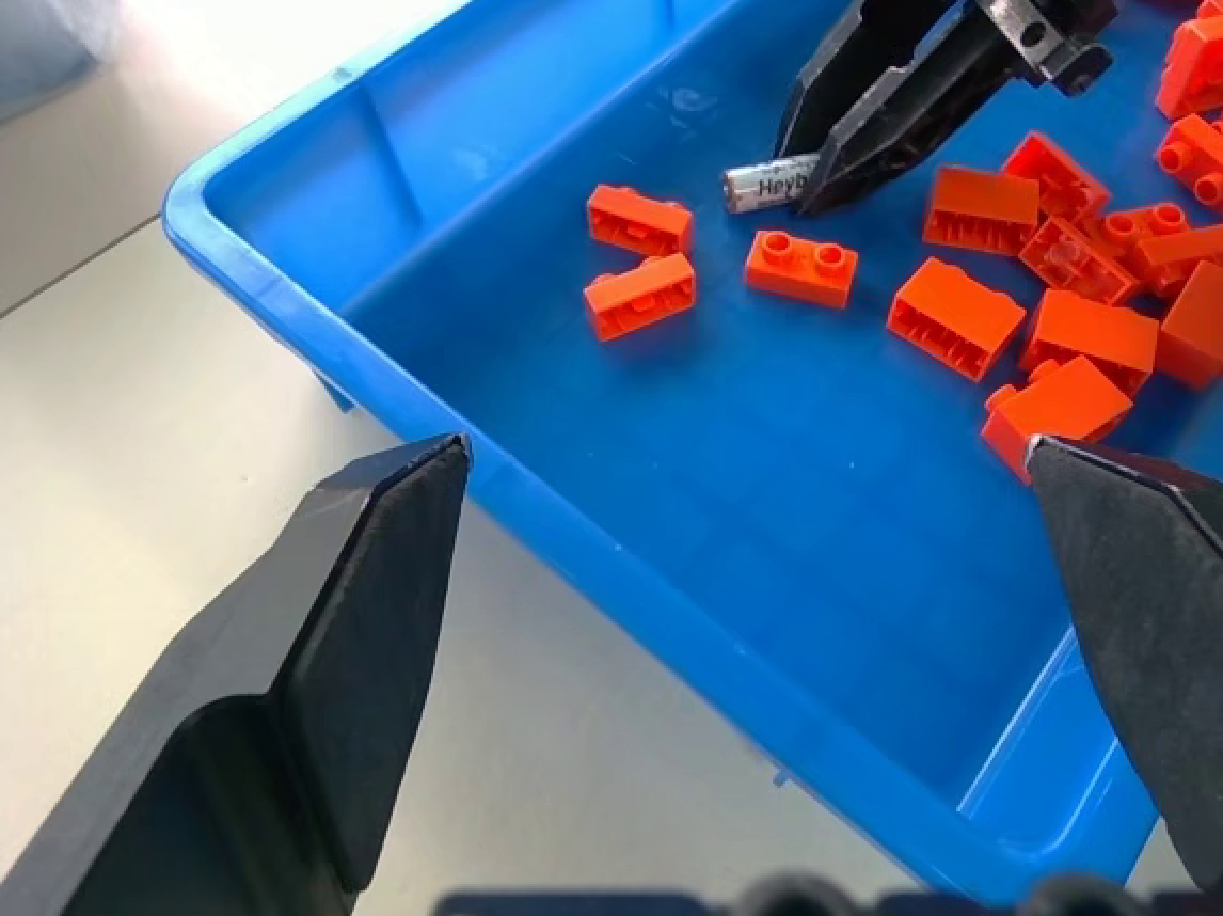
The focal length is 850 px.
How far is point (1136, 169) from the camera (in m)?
0.258
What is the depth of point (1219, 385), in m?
0.211
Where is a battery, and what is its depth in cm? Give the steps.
Position in the image: (765, 182)
Endpoints: (724, 193), (810, 176)
Apparent size = sqrt((810 - 724)^2 + (193 - 176)^2) = 88 px
True size ≈ 2.6 cm
Distance = focal length * true size / apparent size = 850 * 2.6 / 88 = 25.1 cm
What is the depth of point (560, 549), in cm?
13.7
